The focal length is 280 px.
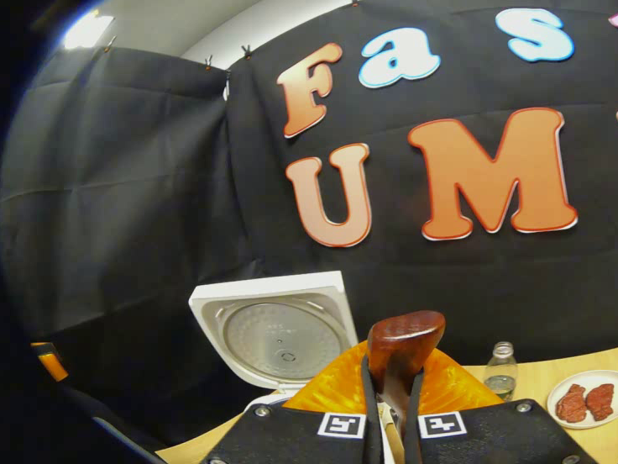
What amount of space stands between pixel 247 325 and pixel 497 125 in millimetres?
631

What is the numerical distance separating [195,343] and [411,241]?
92.7 centimetres

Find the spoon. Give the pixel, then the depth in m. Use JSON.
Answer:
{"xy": [403, 337], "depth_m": 0.084}

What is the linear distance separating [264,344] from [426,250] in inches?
16.94

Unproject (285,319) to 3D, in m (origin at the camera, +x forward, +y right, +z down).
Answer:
(0.343, -0.038, 0.130)

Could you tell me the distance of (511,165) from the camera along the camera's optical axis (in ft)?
1.367

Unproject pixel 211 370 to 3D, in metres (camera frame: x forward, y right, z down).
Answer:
(0.951, -0.469, 0.646)

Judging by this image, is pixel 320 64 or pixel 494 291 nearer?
pixel 494 291

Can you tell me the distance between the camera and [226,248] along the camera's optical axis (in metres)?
1.114

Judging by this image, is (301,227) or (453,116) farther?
(301,227)

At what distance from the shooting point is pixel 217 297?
31.8 centimetres

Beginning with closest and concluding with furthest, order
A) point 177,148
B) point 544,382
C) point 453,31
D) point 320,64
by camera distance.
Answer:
point 544,382 < point 453,31 < point 320,64 < point 177,148

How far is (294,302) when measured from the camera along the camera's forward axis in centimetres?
32.5

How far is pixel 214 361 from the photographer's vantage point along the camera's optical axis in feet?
3.224

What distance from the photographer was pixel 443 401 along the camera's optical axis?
0.069m

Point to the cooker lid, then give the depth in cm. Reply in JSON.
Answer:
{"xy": [276, 329], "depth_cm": 35.8}

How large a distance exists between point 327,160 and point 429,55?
43.1 cm

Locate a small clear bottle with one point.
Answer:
(500,371)

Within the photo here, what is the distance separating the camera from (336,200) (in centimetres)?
73.5

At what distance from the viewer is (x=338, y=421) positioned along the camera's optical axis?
0.064 meters
